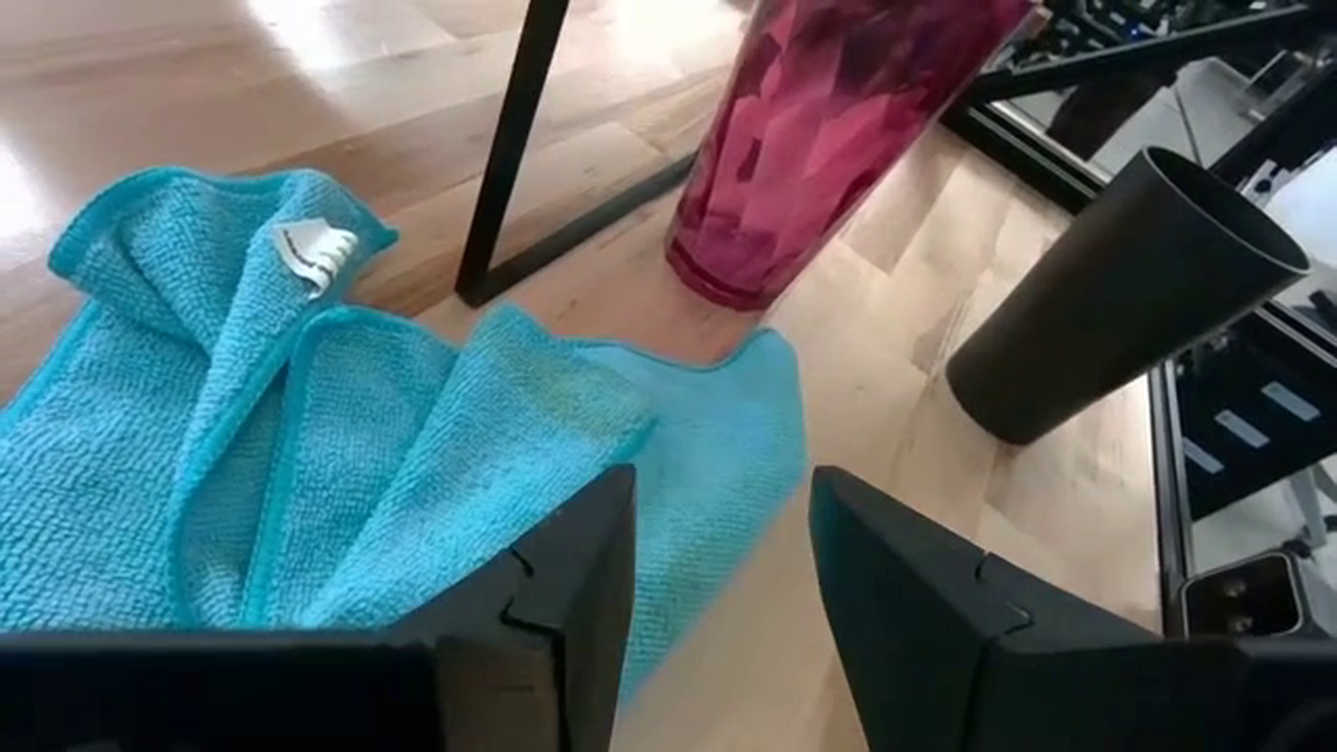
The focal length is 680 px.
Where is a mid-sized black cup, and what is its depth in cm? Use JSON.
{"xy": [1173, 257], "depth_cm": 25.3}
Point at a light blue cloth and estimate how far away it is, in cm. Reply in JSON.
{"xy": [276, 462], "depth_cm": 16.9}
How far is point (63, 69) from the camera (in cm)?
24.0
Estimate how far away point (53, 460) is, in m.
0.155
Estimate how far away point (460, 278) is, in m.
0.248
